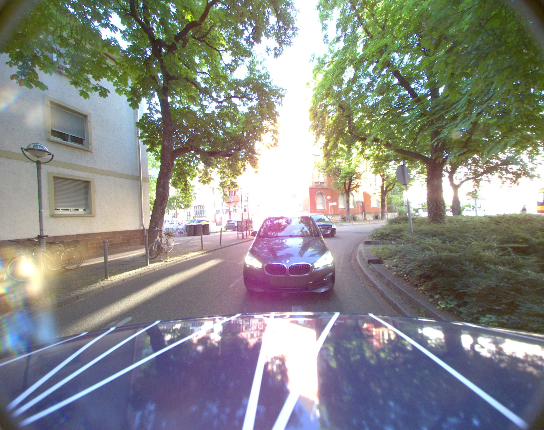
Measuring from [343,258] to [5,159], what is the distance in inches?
480

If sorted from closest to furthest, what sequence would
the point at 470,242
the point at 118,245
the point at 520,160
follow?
the point at 470,242, the point at 118,245, the point at 520,160

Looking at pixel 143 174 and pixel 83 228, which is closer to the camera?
pixel 83 228

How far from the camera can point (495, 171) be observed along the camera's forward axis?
1450cm

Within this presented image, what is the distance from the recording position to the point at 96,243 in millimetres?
8915

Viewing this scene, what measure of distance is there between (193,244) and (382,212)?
27.1 m

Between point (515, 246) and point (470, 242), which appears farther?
point (470, 242)

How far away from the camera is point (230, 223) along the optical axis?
965 inches

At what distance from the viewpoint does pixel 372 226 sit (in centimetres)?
2111

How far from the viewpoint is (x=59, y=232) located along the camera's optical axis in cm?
781

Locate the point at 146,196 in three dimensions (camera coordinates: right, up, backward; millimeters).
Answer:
(-7515, 1218, -11312)

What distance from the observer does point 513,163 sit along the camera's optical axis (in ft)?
40.1

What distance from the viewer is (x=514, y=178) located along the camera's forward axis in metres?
13.5

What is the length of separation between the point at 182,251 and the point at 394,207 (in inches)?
1442

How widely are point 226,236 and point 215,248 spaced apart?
243 inches

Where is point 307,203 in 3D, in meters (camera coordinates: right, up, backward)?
(4.92, 1.95, -26.85)

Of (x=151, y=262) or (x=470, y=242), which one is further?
(x=151, y=262)

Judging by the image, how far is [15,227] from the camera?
6684mm

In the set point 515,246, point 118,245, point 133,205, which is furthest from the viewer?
point 133,205

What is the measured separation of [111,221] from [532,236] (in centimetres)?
1455

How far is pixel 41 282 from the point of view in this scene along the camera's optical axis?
5.34 metres

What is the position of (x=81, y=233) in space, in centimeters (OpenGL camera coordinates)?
(-849, -73, -845)

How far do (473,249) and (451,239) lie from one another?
57.3 inches
